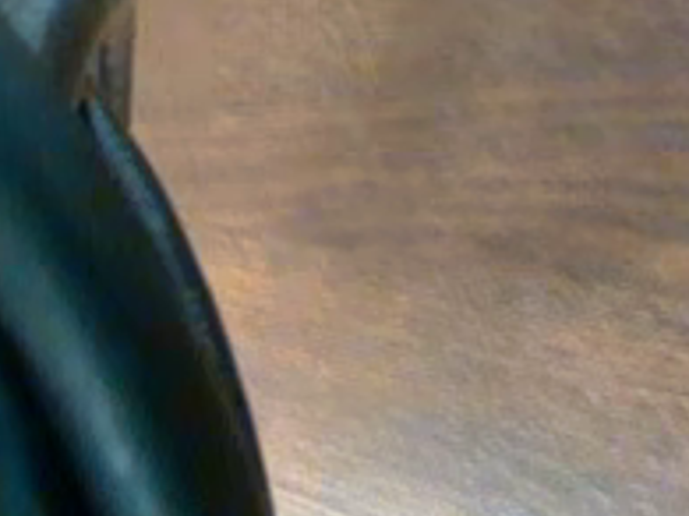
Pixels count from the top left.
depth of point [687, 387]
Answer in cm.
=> 22.1
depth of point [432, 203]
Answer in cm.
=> 27.8
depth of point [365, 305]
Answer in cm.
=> 28.6
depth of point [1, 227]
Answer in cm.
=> 5.7
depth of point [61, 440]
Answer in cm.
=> 5.9
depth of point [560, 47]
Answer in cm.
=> 26.1
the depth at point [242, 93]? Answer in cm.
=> 34.1
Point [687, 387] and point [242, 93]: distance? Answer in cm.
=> 16.8
